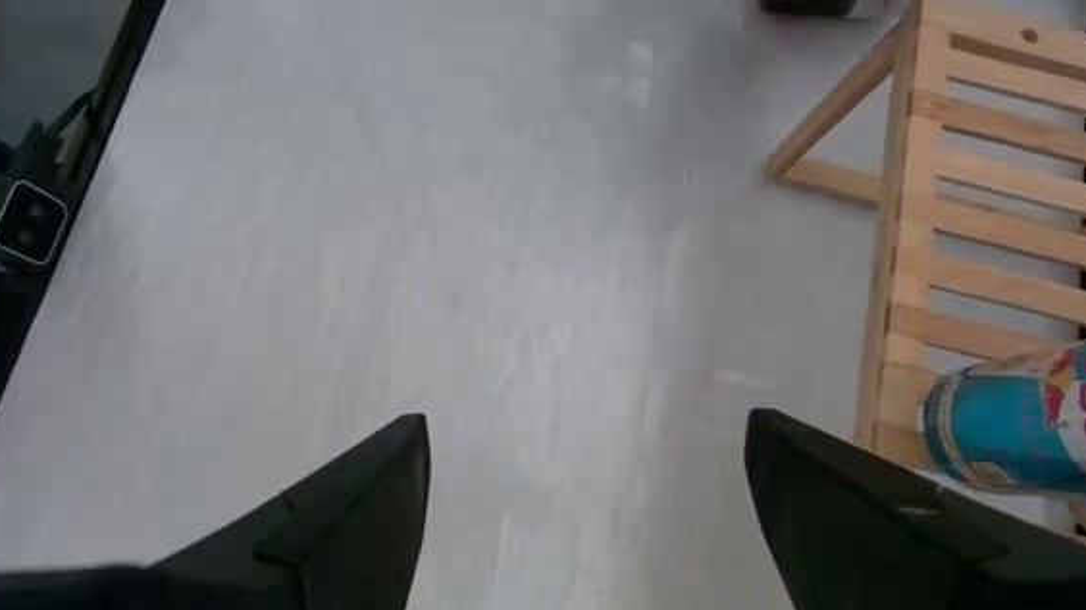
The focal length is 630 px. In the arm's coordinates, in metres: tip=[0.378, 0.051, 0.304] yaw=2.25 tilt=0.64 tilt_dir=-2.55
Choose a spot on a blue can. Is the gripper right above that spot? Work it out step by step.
Blue can: pixel (1052, 433)
Where the gripper would land: (512, 504)
Error right in the image ≈ 0.160 m
Error up in the image ≈ 0.016 m
Image right, in the arm's axes = (cos(yaw), sin(yaw)) = (cos(2.25), sin(2.25)) = (-0.628, 0.778)
Image up, in the arm's axes = (-sin(yaw), cos(yaw)) = (-0.778, -0.628)
Move = error right · image right + error up · image up = 0.160 · (-0.628, 0.778) + 0.016 · (-0.778, -0.628) = (-0.113, 0.114) m
New position = tip + move = (0.378, 0.051) + (-0.113, 0.114) = (0.265, 0.165) m
Length of the move = √((-0.113)² + 0.114²) = 0.161 m
Lined up (within 0.02 m)? 0.161 ≥ 0.02, so no
